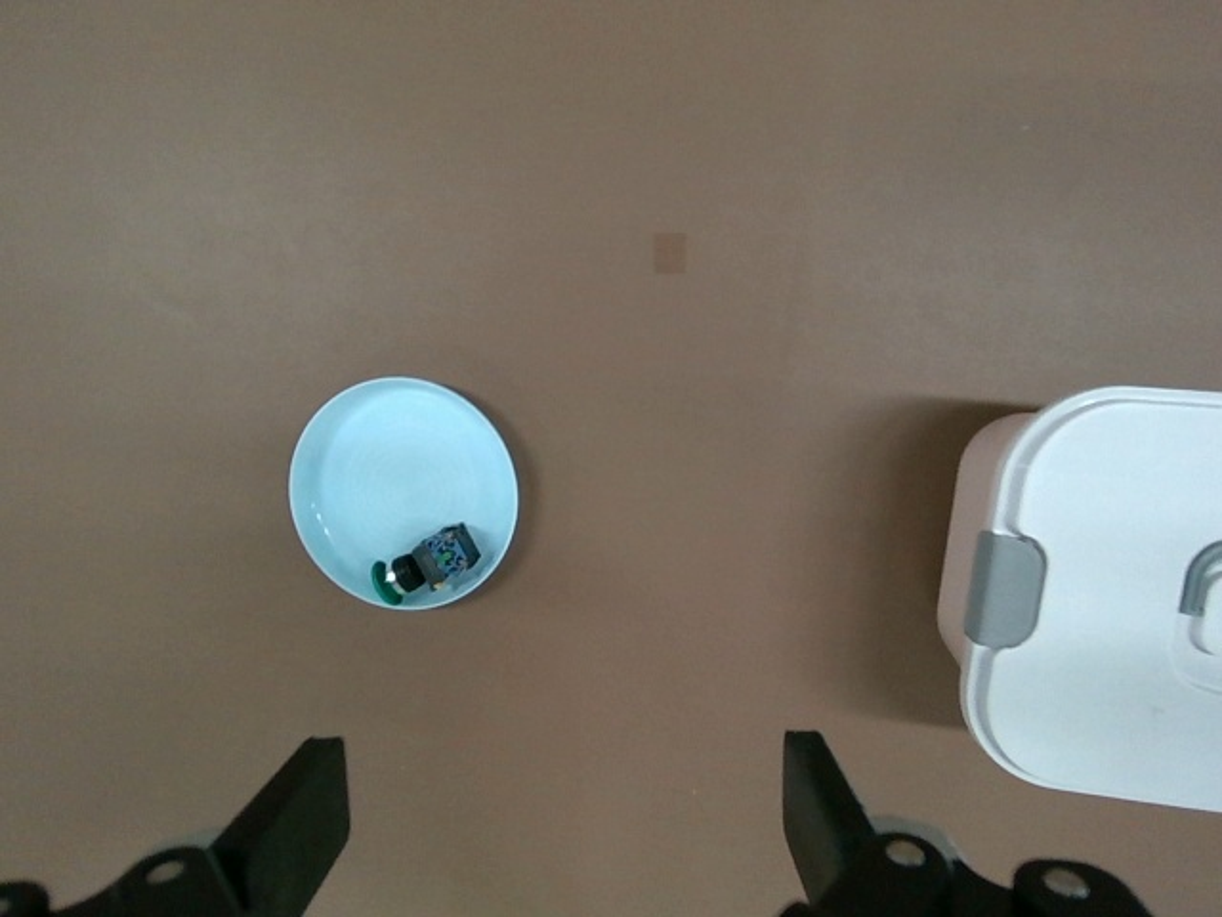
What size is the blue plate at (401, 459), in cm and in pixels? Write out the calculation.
Physical size ≈ 18.1 cm
Edges: (402, 379), (402, 608)
Size in the image = 608 − 379 = 229 px
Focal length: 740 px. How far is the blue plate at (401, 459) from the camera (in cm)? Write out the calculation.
Depth = focal length × physical size / size in the image = 740 × 18.1 / 229 = 58.5 cm
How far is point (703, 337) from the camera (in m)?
0.556
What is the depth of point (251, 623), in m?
0.622
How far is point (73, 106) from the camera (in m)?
0.576
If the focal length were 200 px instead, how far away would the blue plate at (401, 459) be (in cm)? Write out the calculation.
Depth = focal length × physical size / size in the image = 200 × 18.1 / 229 = 15.8 cm
